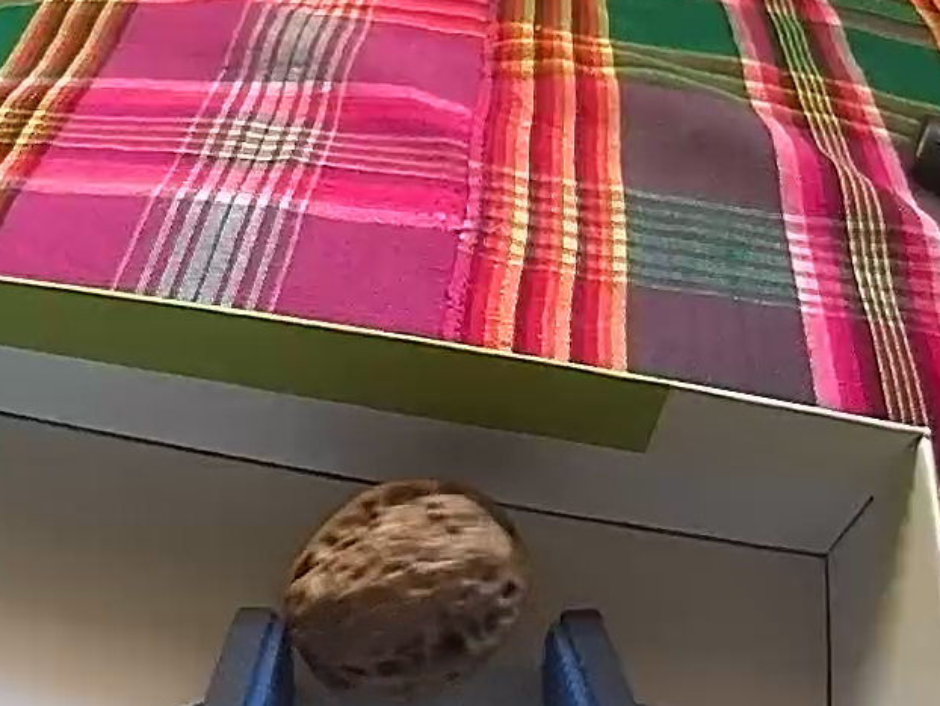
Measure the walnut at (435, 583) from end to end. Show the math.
Actual size ≈ 3.0 cm
Edges: (282, 597), (524, 575)
Size in pixels = √((524 − 282)² + (597 − 575)²) = 243 px
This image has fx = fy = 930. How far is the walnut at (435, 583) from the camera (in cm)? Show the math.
Distance = focal length × actual size ÷ size in pixels = 930 × 3.0 ÷ 243 = 11.5 cm
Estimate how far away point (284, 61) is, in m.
0.217
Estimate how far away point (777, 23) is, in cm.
24.2
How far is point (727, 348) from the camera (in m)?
0.166
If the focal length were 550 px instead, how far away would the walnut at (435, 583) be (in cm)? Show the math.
Distance = focal length × actual size ÷ size in pixels = 550 × 3.0 ÷ 243 = 6.8 cm
